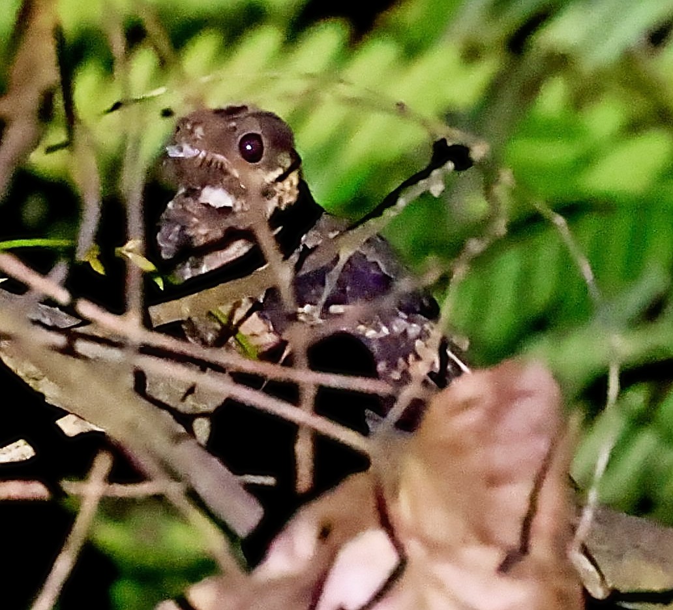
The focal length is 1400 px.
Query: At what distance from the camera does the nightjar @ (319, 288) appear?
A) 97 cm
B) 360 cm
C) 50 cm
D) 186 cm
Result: C
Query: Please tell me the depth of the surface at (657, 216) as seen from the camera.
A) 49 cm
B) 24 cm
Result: A
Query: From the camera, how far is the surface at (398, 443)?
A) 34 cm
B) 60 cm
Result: A
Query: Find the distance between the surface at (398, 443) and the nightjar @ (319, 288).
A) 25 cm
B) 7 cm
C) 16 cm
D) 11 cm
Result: C
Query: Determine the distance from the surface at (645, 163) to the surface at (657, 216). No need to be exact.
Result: 2 cm
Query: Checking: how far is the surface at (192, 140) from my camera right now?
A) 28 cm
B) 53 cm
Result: B
